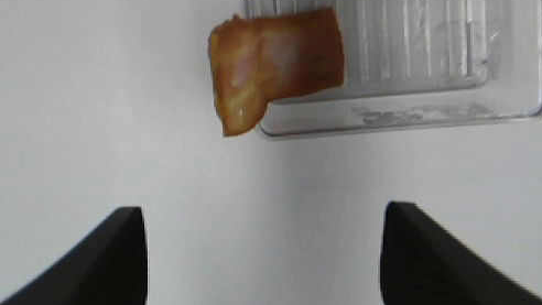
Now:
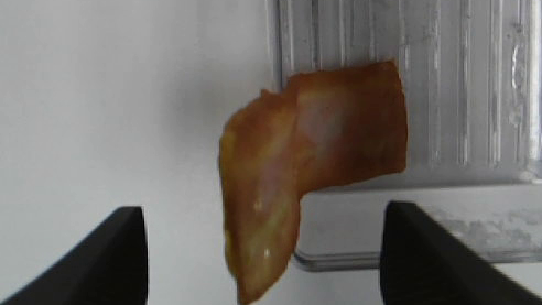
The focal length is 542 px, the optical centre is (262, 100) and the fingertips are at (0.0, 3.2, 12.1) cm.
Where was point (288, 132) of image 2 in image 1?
[253, 46]
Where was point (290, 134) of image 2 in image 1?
[255, 48]
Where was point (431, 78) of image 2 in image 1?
[359, 20]
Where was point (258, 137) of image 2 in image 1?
[232, 42]
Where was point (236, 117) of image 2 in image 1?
[217, 27]
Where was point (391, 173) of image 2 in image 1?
[333, 87]
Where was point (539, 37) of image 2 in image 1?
out of view
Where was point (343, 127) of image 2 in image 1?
[297, 55]
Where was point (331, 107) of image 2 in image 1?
[287, 41]
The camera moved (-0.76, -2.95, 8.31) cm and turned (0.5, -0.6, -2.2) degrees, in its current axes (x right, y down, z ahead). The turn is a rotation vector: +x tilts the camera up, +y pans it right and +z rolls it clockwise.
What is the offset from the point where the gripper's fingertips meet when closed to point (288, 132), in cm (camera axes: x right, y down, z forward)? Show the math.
Match in image 1: (253, 46)
Lens distortion: small
With the camera's turn undone = (253, 46) rotated by (-0.5, 0.6, 2.2) degrees = (261, 51)
Parallax in y = 51 - 132 = -81 px
Pixels from centre = 51 - 100 = -49 px
Depth = (focal length * move down - pixels from centre * move ahead) / parallax = (542 * (-2.95) - (-49) * 8.31) / (-81) = (-1598.9 - (-407.19)) / (-81) = -1191.71 / (-81) = 14.7 cm
Right of the camera = (x - centre x) * depth / focal length = (288 - 262) * 14.7 / 542 = 0.7 cm
Down from the camera = (y - centre y) * depth / focal length = (132 - 100) * 14.7 / 542 = 0.9 cm
From the fingertips = (right, down, depth) - fingertips = (0.7, 0.9, 14.7) - (0.0, 3.2, 12.1) = (0.7, -2.3, 2.6) cm
Would the fingertips close on that exact spot? no
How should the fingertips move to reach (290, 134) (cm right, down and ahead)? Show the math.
Match in image 1: (255, 48)
Lens distortion: small
With the camera's turn undone = (255, 48) rotated by (-0.5, 0.6, 2.2) degrees = (263, 53)
Parallax in y = 53 - 134 = -81 px
Pixels from centre = 53 - 100 = -47 px
Depth = (focal length * move down - pixels from centre * move ahead) / parallax = (542 * (-2.95) - (-47) * 8.31) / (-81) = (-1598.9 - (-390.57)) / (-81) = -1208.33 / (-81) = 14.9 cm
Right of the camera = (x - centre x) * depth / focal length = (290 - 262) * 14.9 / 542 = 0.8 cm
Down from the camera = (y - centre y) * depth / focal length = (134 - 100) * 14.9 / 542 = 0.9 cm
From the fingertips = (right, down, depth) - fingertips = (0.8, 0.9, 14.9) - (0.0, 3.2, 12.1) = (0.8, -2.3, 2.8) cm
Would the fingertips close on that exact spot? no
